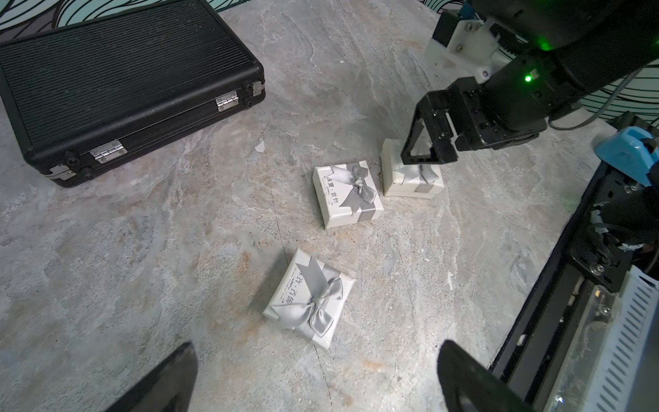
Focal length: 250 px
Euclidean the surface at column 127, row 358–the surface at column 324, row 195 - 26.6 centimetres
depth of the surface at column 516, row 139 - 25.6 centimetres
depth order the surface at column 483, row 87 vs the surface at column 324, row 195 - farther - The surface at column 324, row 195
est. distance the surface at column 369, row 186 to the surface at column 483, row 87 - 15.1 centimetres
